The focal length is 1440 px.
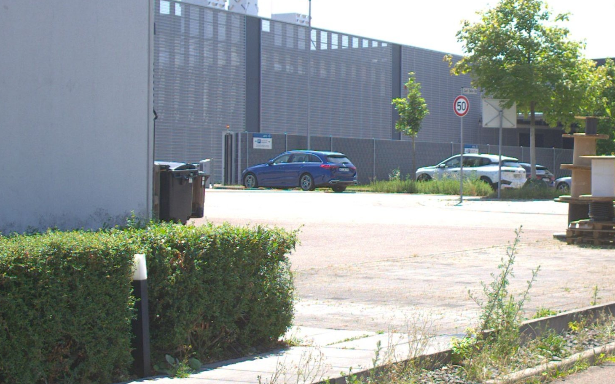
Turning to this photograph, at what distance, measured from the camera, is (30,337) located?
305 inches

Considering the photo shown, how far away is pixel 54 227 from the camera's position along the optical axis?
31.7 ft

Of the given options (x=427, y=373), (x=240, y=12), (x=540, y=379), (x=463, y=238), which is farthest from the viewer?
(x=240, y=12)

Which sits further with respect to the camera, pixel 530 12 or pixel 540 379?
pixel 530 12

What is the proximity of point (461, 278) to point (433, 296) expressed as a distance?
2275mm

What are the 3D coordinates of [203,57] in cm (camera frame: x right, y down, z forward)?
(-520, -673, 7253)

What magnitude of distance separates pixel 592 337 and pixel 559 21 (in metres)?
34.6

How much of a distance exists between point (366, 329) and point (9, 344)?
439 cm

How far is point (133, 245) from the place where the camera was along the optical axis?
8598 mm

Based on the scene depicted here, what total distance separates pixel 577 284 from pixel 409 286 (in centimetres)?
198

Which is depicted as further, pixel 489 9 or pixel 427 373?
pixel 489 9

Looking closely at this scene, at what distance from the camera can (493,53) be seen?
4458 cm

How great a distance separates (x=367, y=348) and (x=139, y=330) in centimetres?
230

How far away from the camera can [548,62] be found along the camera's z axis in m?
45.5

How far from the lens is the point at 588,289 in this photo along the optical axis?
15.5 m

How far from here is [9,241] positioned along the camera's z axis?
8.00 meters

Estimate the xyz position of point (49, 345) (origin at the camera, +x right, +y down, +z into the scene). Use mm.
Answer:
(-1386, 823, 7818)

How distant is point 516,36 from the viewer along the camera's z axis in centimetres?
4426

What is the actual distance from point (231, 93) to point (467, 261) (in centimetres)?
5562

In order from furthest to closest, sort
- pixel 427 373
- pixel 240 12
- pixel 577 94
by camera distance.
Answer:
pixel 240 12 > pixel 577 94 > pixel 427 373

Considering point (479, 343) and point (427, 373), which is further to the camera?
point (479, 343)

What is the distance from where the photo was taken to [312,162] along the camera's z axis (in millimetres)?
51175

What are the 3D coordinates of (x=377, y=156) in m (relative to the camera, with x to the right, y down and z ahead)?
(2.95, -1.48, 60.36)
